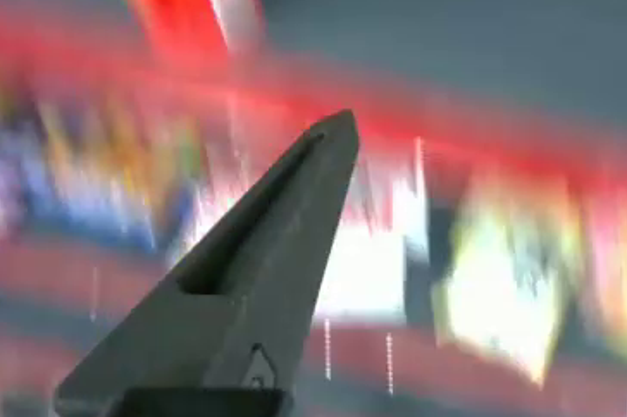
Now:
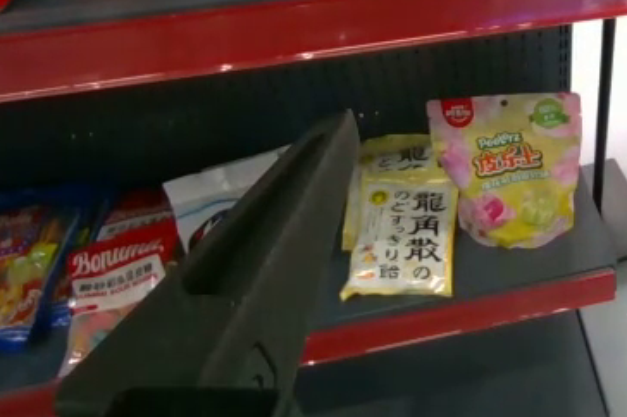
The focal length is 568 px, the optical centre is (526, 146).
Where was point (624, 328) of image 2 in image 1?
out of view
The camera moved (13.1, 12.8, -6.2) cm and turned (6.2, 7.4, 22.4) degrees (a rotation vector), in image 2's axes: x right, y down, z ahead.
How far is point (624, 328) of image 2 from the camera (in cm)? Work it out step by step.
Same point in image 1: out of view, so can't triangulate
Depth by eye ≈ 129.8 cm
